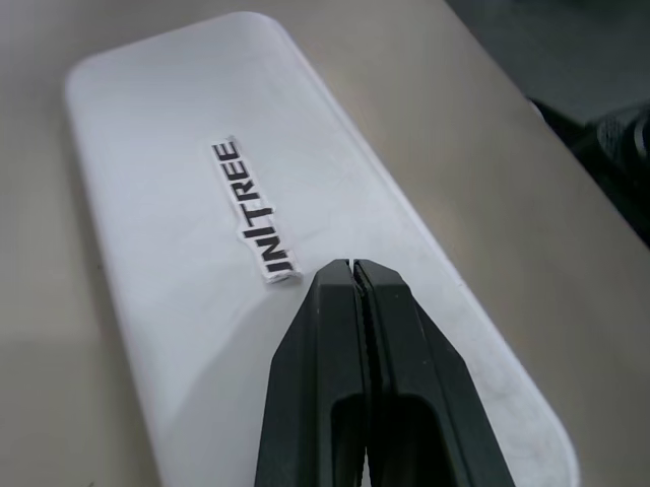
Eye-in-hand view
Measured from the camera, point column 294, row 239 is eleven centimetres away.
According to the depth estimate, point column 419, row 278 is ten centimetres from the camera.
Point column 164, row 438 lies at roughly nine centimetres from the camera.
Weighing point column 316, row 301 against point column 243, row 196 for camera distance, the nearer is point column 316, row 301.
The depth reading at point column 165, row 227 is eleven centimetres.
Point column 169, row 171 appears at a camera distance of twelve centimetres.
